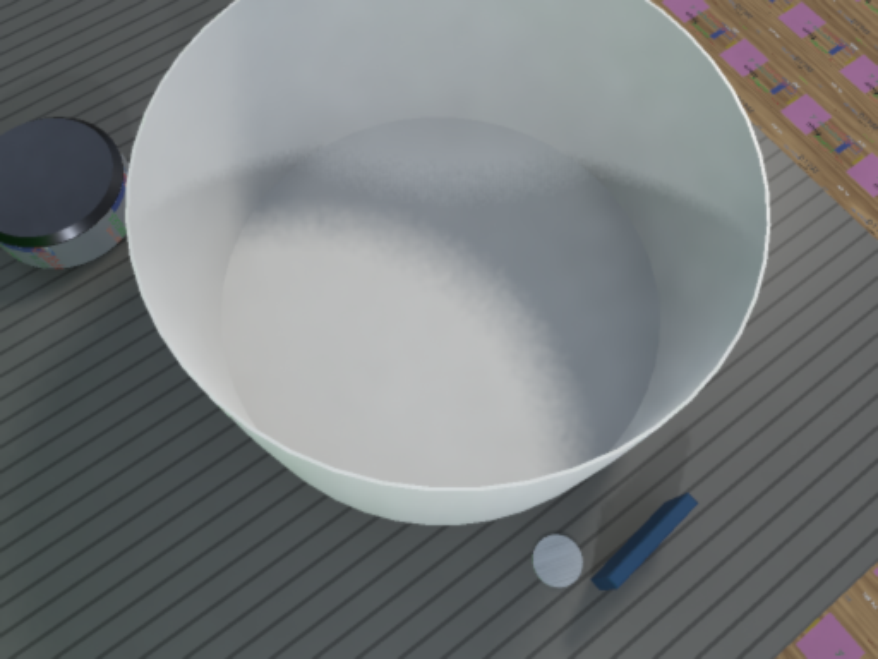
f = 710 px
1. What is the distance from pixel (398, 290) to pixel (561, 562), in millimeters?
170
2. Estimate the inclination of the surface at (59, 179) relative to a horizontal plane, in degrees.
0
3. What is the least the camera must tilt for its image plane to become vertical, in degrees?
69
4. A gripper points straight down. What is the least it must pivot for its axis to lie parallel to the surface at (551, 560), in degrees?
90
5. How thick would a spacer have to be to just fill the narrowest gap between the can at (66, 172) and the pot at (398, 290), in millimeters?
60
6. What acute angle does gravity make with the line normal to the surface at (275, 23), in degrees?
90
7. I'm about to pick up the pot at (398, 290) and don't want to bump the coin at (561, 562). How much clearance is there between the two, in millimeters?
16
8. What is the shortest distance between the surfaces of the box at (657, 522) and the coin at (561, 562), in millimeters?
5
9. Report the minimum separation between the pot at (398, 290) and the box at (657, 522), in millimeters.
35
